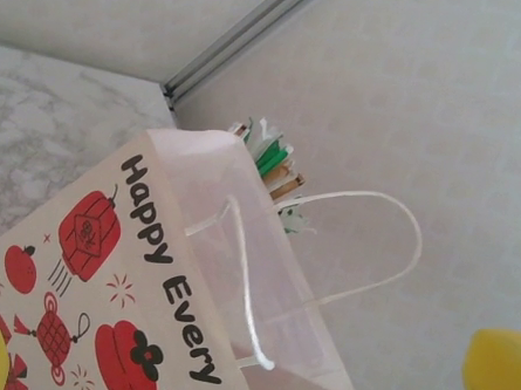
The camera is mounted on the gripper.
distance left right from fingers to the paper bag seen at (116, 313) (centimetres)? Left by 7.5 cm.
Does the TCP fall short of the paper bag seen at (116, 313) after 10 cm along its heading? True or false? True.
